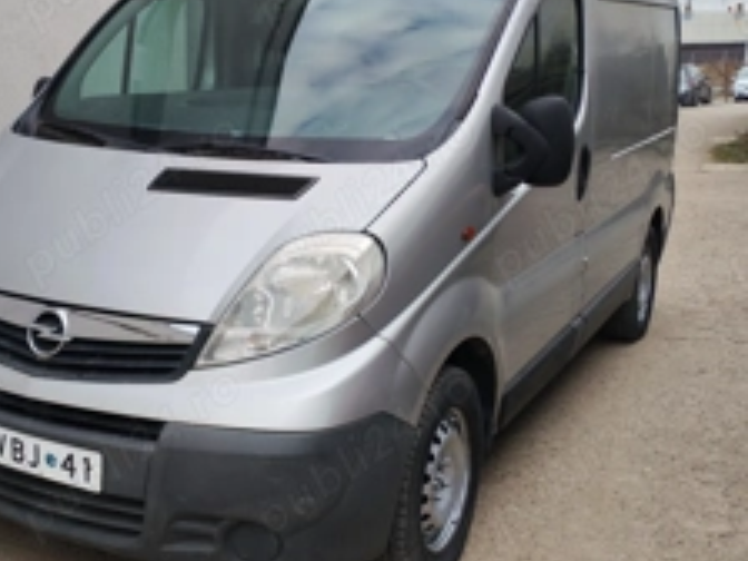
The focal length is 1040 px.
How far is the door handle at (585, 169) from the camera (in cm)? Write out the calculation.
Edges: (587, 145), (580, 200)
Real size ≈ 21.3 cm
Apparent size = sqrt((587 - 580)^2 + (200 - 145)^2) = 55 px
Depth = focal length * real size / apparent size = 1040 * 21.3 / 55 = 402.8 cm
